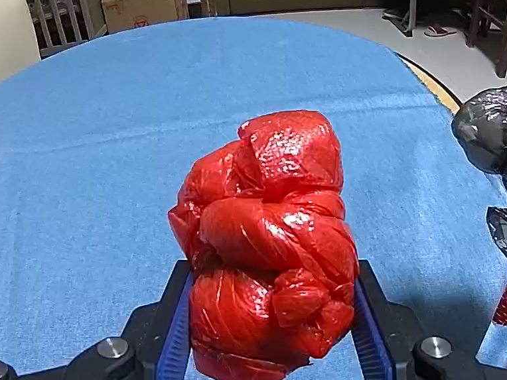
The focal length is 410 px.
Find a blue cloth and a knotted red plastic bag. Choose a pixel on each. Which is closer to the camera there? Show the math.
Blue cloth: pixel (45, 194), depth ≈ 40.1 cm
Knotted red plastic bag: pixel (255, 219), depth ≈ 9.4 cm
Comparison: 9.4 < 40.1
Closer to the camera: knotted red plastic bag
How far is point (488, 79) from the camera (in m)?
1.794
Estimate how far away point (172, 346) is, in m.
0.081
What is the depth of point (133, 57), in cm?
67.8
